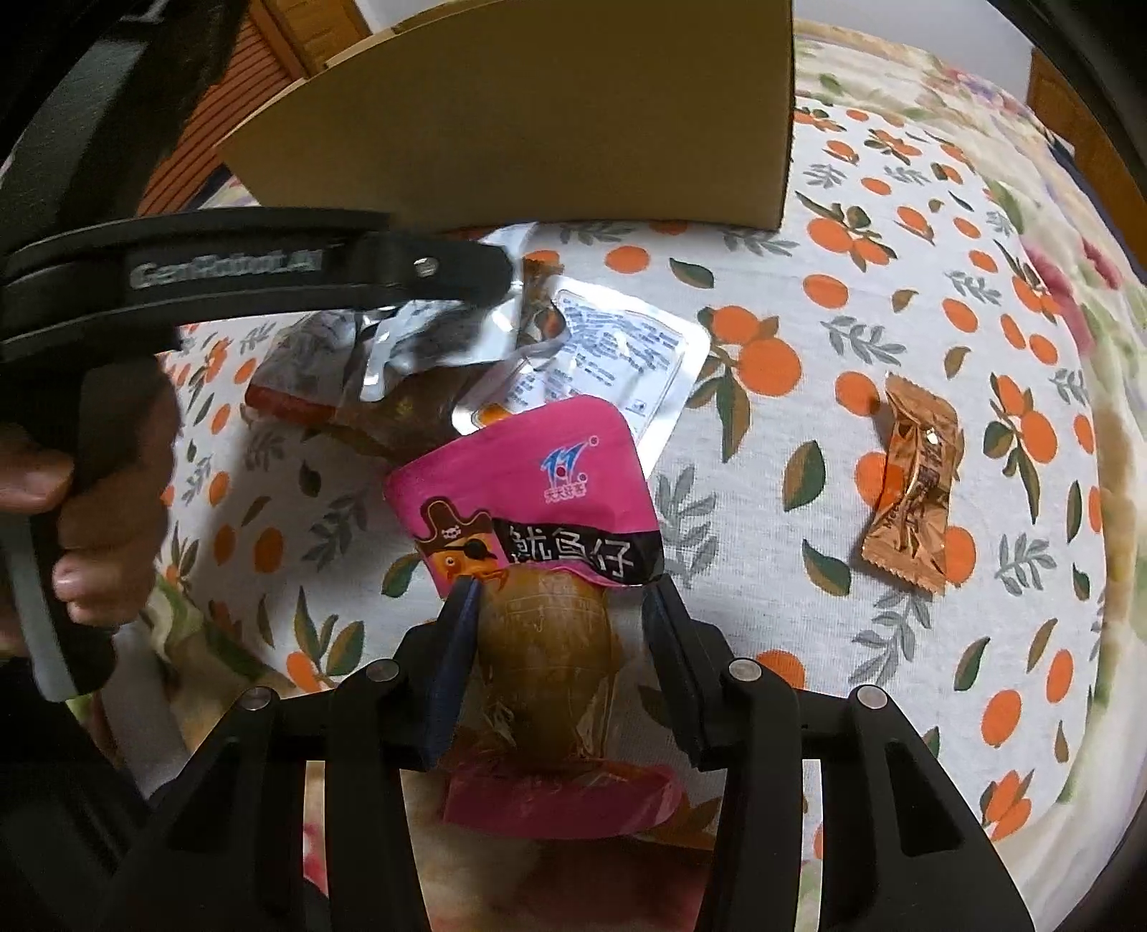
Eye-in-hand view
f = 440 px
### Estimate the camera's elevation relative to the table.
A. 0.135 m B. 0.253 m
A

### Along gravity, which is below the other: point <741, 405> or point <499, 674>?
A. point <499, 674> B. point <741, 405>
B

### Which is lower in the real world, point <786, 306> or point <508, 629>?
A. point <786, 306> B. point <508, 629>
A

